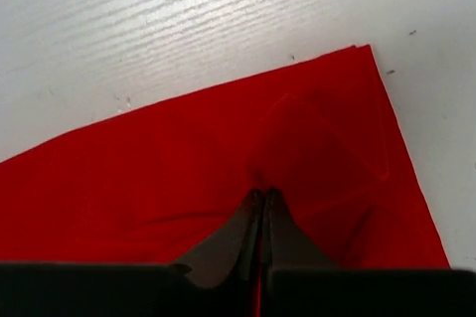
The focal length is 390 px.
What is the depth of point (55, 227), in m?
0.226
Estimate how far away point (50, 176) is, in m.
0.221
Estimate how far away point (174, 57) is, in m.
0.201
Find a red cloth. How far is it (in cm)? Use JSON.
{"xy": [135, 186], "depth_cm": 22.0}
